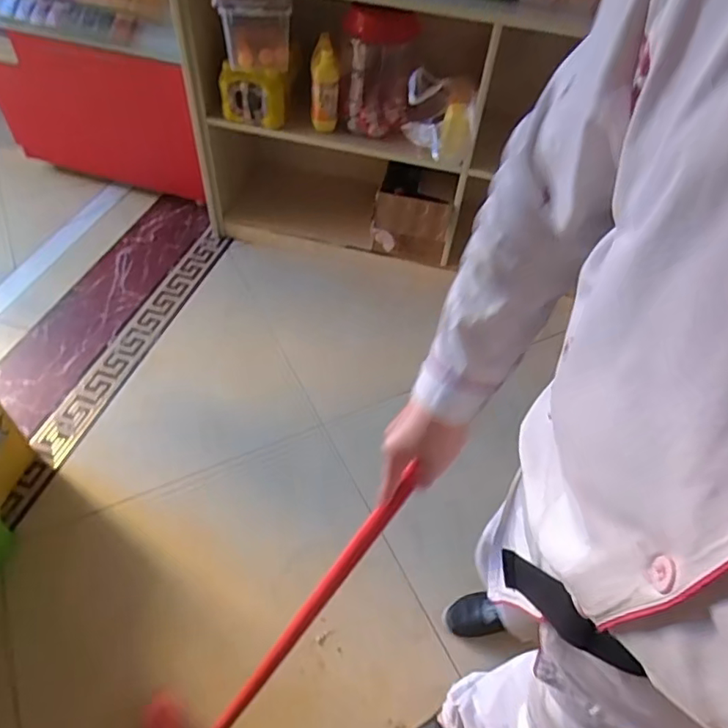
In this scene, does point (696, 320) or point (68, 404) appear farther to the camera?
point (68, 404)

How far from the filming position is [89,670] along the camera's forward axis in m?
1.231

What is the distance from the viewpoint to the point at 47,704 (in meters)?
1.174

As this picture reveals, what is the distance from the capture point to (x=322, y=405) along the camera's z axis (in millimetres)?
1554

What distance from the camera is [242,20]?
142.0 cm

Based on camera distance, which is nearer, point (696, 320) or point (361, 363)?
point (696, 320)

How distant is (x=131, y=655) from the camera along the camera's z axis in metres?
1.253

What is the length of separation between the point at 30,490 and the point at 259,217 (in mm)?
1129

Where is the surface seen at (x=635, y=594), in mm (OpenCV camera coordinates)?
(122, 104, 247)

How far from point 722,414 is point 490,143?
147.8 centimetres

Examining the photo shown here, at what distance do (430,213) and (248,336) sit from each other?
66.6cm

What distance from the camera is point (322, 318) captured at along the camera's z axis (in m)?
1.707

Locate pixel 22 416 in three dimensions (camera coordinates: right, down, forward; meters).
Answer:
(-0.916, 0.140, 1.460)

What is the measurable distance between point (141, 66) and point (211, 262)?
60.6 centimetres

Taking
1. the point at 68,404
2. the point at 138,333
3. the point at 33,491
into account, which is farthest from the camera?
the point at 138,333

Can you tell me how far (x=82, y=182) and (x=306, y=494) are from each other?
151.8 cm

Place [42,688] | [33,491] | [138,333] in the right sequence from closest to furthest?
[42,688]
[33,491]
[138,333]

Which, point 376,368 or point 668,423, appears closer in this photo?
point 668,423

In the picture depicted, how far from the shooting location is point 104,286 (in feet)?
5.640

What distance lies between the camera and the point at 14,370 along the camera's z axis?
1.517 meters

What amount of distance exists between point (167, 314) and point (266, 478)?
2.179 ft

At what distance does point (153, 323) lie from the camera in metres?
1.680

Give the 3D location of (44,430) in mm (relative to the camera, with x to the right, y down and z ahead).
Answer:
(-829, 173, 1412)
